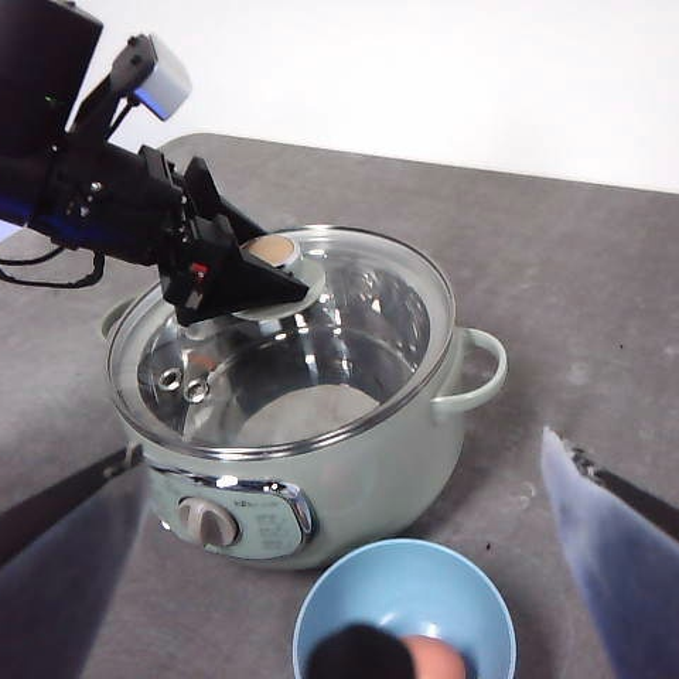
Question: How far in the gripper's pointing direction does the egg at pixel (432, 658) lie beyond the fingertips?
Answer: 16.3 cm.

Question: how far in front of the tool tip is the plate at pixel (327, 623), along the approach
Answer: 17.8 cm.

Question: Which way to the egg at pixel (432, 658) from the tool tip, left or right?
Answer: Right.

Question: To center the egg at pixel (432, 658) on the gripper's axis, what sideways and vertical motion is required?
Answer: 4.7 cm to the right, then 23.5 cm down.

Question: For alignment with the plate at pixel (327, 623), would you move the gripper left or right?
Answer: Left.

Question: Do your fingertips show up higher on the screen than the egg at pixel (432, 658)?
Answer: Yes.

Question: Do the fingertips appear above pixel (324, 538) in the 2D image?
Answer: Yes.

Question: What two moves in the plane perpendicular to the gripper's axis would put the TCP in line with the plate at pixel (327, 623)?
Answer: 1.3 cm to the left, then 22.4 cm down.

